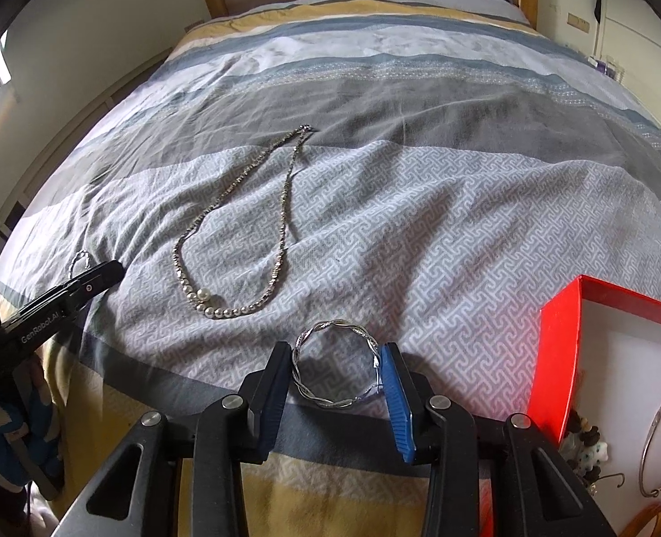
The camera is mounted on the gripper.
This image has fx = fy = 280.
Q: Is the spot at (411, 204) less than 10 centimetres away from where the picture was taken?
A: Nope
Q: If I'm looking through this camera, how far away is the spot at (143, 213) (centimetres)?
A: About 19.9 centimetres
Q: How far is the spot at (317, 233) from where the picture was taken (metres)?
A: About 0.156 metres
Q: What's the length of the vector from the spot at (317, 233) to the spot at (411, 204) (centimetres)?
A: About 5.7 centimetres
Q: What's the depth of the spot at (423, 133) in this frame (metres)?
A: About 0.186 metres
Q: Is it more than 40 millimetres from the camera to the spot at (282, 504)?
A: Yep
